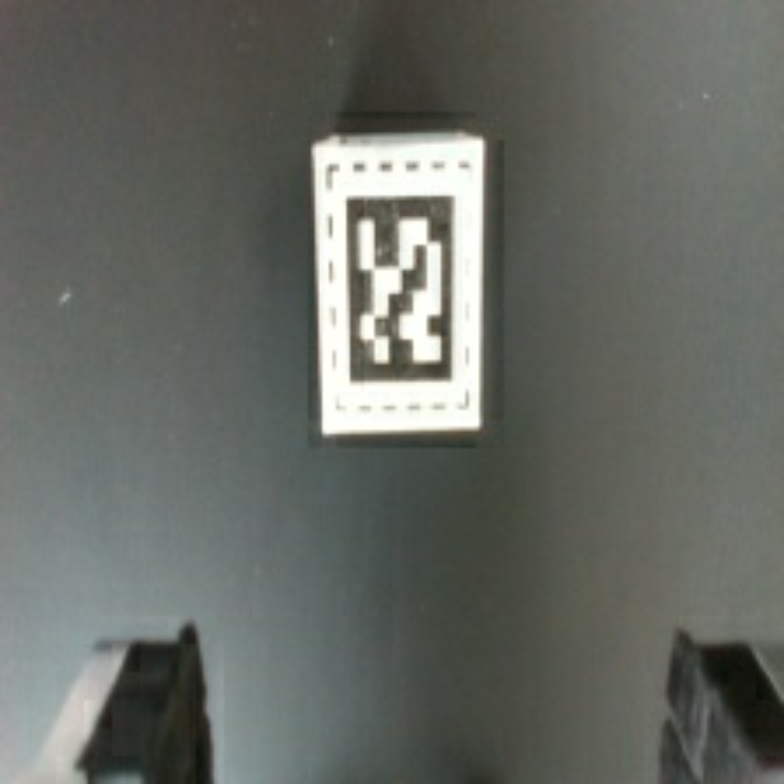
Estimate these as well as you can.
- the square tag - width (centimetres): 3
